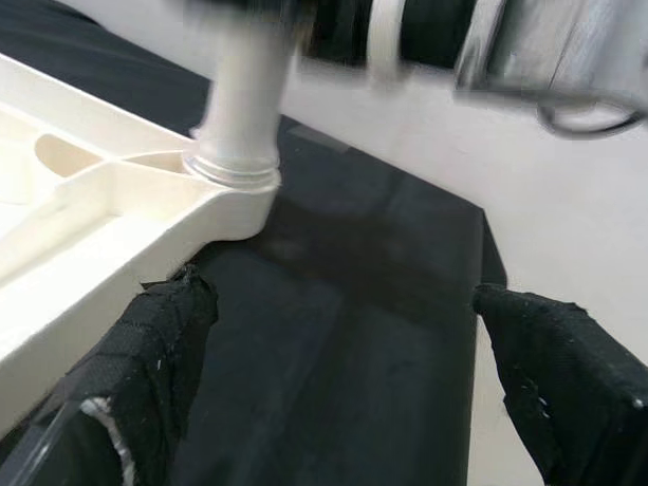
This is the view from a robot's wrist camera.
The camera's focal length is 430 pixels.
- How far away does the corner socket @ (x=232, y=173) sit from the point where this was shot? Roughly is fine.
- 26 centimetres
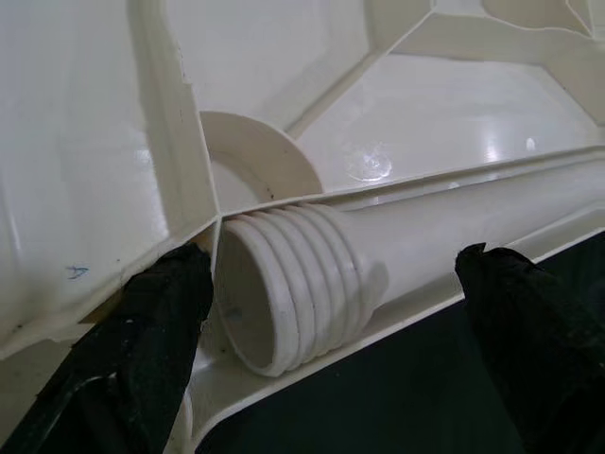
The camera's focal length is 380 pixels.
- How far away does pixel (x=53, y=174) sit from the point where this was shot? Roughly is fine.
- 9 centimetres
